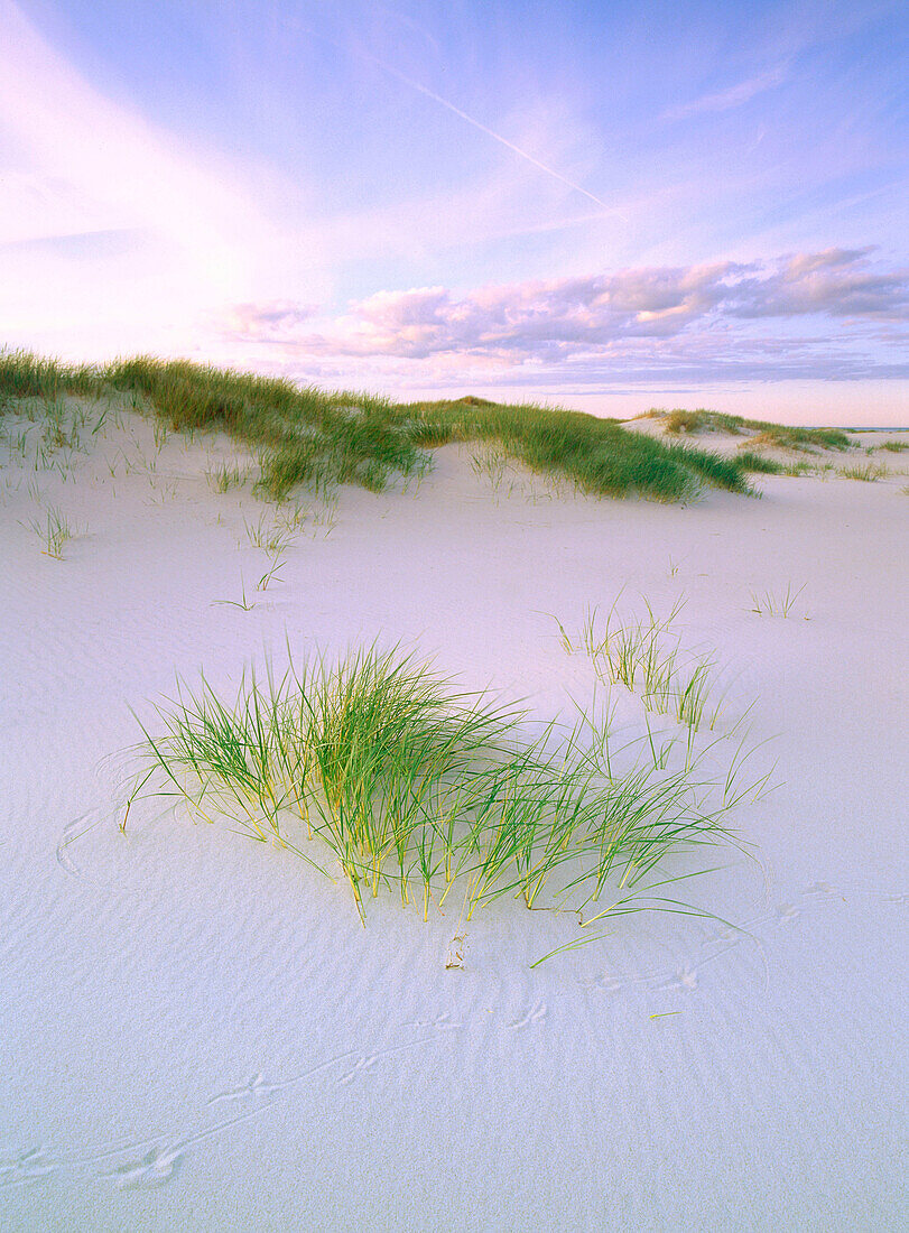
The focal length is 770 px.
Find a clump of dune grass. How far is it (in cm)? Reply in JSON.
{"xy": [418, 785], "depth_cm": 138.3}
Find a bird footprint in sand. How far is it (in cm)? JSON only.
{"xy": [148, 1169], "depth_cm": 84.3}
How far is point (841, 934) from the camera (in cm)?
117.9
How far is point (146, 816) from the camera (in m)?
1.327
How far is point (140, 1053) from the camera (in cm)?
94.4
